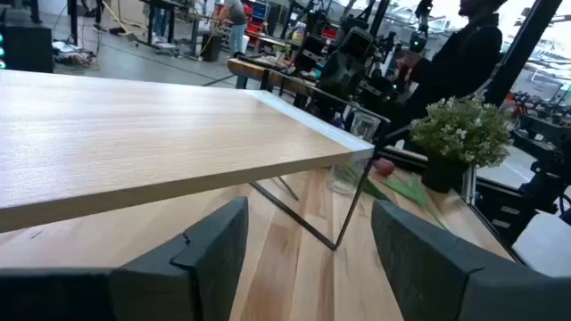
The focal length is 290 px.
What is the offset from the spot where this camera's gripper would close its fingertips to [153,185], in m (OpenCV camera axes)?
(-0.079, -0.007, 0.039)

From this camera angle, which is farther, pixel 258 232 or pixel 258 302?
pixel 258 232

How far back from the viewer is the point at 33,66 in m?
2.64

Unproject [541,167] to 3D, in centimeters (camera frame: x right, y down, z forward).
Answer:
(66.2, 1.1, 74.5)

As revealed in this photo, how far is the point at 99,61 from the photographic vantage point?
3.69 meters

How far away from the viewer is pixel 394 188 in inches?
24.16

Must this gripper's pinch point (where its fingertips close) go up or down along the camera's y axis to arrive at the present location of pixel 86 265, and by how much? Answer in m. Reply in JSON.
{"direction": "down", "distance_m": 0.075}

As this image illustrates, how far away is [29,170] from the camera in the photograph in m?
0.13

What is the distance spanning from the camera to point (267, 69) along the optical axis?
1723 millimetres

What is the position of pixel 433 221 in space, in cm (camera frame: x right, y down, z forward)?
(26.9, 10.8, 53.0)

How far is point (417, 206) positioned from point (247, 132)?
44.7 centimetres

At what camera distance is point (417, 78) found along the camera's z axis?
5.442 ft

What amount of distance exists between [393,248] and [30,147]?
0.585 feet

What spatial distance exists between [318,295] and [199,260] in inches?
10.88

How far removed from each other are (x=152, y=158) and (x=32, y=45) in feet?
11.25

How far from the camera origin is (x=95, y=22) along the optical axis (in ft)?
15.15

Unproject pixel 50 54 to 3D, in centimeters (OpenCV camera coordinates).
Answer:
(-226.5, -103.7, 273.7)

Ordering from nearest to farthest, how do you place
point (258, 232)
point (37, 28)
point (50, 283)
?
point (50, 283) → point (258, 232) → point (37, 28)

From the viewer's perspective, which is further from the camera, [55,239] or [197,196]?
[197,196]

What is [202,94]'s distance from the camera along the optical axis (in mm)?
322

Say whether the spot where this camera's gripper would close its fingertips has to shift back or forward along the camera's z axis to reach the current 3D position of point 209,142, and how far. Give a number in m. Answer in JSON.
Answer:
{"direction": "forward", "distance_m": 0.104}

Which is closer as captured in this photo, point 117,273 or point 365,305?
point 117,273

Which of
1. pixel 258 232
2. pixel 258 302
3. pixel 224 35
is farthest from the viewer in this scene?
pixel 224 35

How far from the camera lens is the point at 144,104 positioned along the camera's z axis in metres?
0.25

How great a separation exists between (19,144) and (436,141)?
0.64 metres

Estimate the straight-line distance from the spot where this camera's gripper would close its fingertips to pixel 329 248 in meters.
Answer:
0.29

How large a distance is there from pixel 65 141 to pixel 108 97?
90 millimetres
